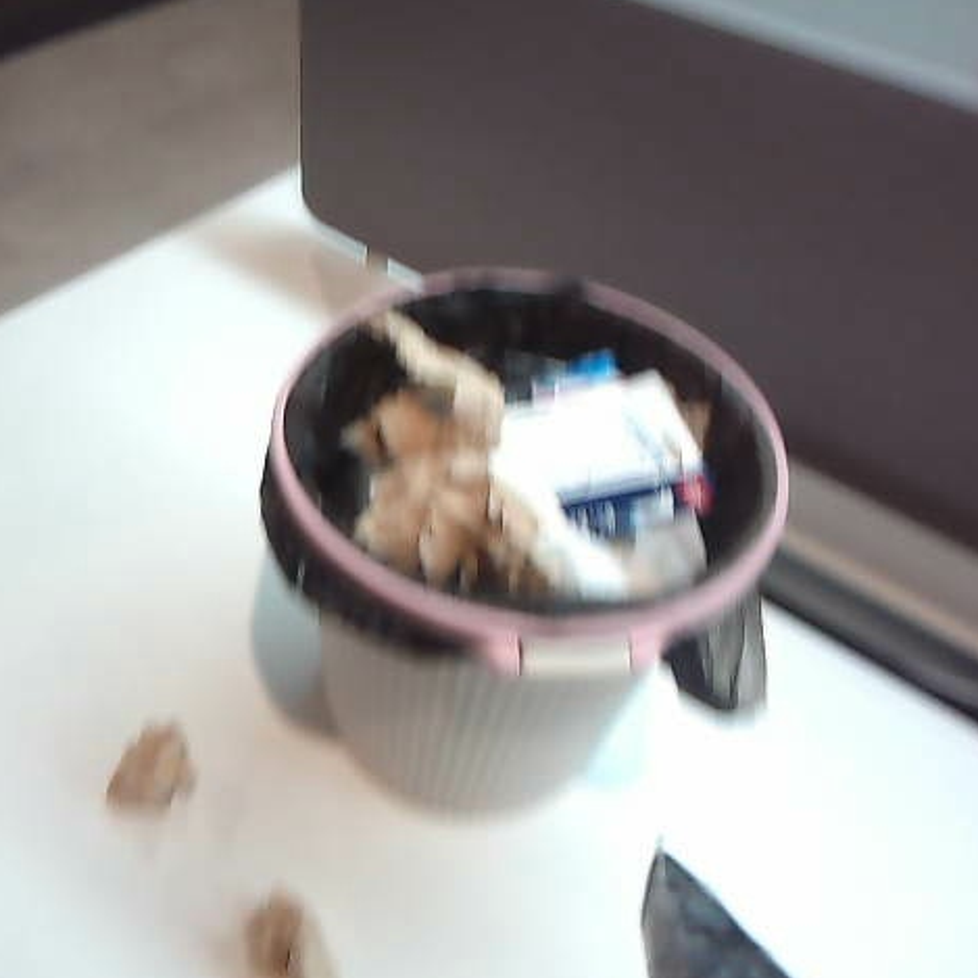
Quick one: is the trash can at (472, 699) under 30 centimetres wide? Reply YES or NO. YES.
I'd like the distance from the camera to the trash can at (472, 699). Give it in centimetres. 45.5 centimetres.
